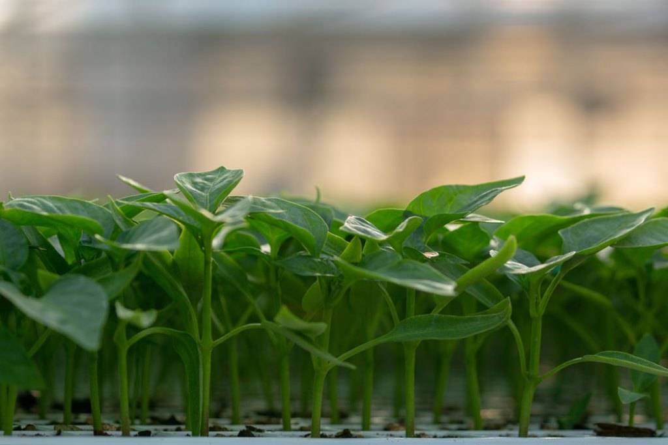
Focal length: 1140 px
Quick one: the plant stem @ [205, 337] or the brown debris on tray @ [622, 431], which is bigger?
plant stem
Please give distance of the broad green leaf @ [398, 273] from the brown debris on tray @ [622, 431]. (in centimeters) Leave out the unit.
19.5
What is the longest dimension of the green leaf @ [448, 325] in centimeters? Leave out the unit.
5.6
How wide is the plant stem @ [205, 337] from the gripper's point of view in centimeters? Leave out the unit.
0.4
